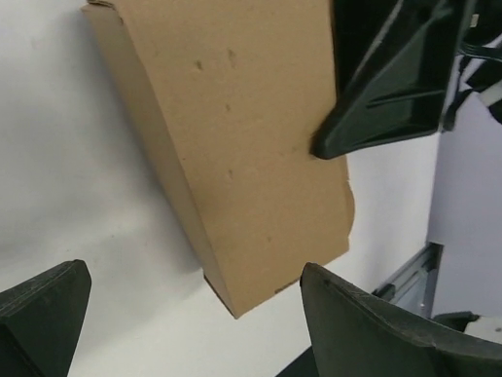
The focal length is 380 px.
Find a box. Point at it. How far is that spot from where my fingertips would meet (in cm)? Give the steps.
Where the fingertips would meet: at (188, 265), depth ≈ 15.0 cm
Box: at (224, 71), depth ≈ 16.7 cm
Ahead = object depth - fingertip depth = 16.7 - 15.0 = 1.7 cm
Right of the fingertips ≈ 1.5 cm
Down from the fingertips ≈ -8.3 cm
Total distance = √(ahead² + right² + down²) = √(1.7² + 1.5² + (-8.3)²) = 8.6 cm
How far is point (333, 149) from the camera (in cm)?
19.7
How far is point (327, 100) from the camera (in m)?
0.198
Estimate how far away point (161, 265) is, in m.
0.259
